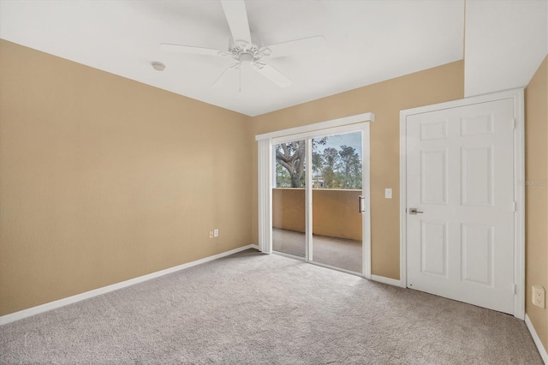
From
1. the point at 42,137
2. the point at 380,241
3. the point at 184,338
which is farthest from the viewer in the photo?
the point at 380,241

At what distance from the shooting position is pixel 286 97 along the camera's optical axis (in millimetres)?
3516

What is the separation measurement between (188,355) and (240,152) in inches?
126

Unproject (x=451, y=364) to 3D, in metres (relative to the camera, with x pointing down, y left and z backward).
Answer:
(1.28, -1.25, -1.62)

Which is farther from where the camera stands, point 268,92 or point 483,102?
point 268,92

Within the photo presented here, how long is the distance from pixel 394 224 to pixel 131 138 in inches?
137

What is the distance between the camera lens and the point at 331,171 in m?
3.51

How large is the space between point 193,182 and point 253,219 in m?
1.44

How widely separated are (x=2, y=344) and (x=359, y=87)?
4.41 metres

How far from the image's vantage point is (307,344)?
6.00 ft

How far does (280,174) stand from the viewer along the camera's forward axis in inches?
164

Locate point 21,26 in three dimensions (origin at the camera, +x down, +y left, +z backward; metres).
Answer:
(-1.31, 2.12, -1.93)

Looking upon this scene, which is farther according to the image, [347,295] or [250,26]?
[347,295]

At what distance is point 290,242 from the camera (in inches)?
160

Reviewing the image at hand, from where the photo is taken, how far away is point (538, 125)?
1843 millimetres

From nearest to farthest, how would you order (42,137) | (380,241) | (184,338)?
(184,338) → (42,137) → (380,241)

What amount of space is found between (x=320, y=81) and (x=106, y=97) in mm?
2611

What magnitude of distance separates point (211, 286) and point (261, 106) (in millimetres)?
2879

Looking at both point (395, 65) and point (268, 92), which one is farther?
point (268, 92)

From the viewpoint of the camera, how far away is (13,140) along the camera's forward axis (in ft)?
7.07

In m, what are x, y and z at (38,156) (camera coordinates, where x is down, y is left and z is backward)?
(-0.26, 2.33, -2.28)

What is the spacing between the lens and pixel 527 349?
1741 millimetres

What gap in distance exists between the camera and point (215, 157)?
3.90 m
